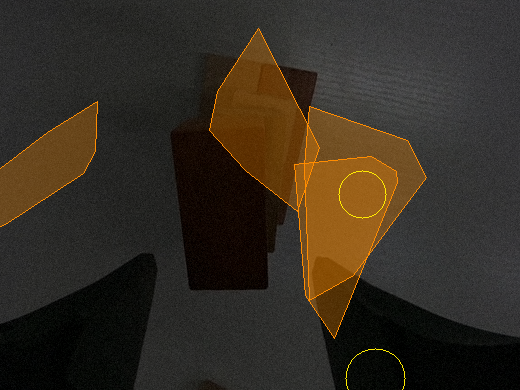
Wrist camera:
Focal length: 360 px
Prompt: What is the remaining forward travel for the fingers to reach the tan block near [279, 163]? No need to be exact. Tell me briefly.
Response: 1 inch or so.

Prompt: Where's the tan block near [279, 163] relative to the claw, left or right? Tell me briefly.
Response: Right, I think.

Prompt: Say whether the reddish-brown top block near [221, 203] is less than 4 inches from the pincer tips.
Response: yes

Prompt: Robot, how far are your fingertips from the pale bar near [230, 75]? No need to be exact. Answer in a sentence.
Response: I estimate 4 inches.

